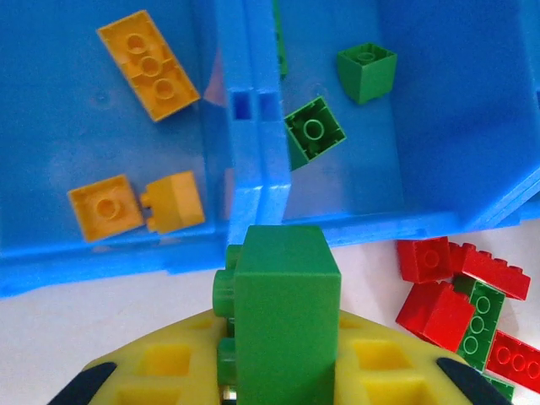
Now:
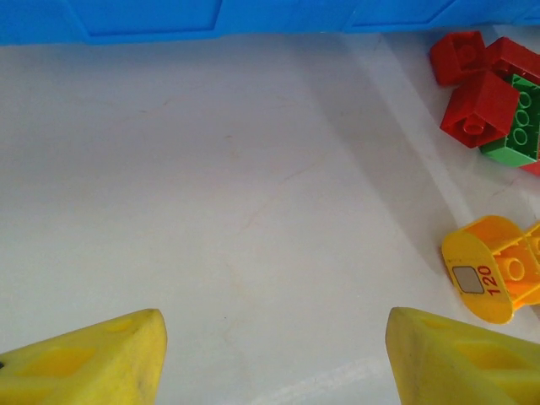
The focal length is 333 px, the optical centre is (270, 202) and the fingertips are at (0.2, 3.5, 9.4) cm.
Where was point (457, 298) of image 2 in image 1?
out of view
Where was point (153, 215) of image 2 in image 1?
out of view
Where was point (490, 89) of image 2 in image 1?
[444, 307]
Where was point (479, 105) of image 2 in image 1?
[429, 326]
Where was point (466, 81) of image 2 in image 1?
[424, 288]
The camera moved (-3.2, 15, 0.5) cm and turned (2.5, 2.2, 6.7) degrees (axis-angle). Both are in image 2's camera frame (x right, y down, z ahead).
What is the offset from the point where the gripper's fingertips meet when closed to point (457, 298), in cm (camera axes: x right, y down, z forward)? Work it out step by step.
Same point in image 1: out of view, so can't triangulate
Depth by eye ≈ 23.2 cm
Right of the camera ≈ 13.2 cm
Down from the camera ≈ 6.8 cm
From the fingertips = (right, down, depth) − fingertips = (13.2, 6.8, 23.2) − (0.2, 3.5, 9.4) = (13.0, 3.3, 13.8) cm
Would the fingertips close on that exact spot? no
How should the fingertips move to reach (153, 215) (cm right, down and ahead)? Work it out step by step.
Same point in image 1: out of view, so can't triangulate
Depth by eye ≈ 18.8 cm
Right of the camera = (x − centre x) × depth / focal length = (153 − 270) × 18.8 / 333 = -6.6 cm
Down from the camera = (y − centre y) × depth / focal length = (215 − 202) × 18.8 / 333 = 0.7 cm
From the fingertips = (right, down, depth) − fingertips = (-6.6, 0.7, 18.8) − (0.2, 3.5, 9.4) = (-6.8, -2.8, 9.4) cm
Would the fingertips close on that exact spot? no
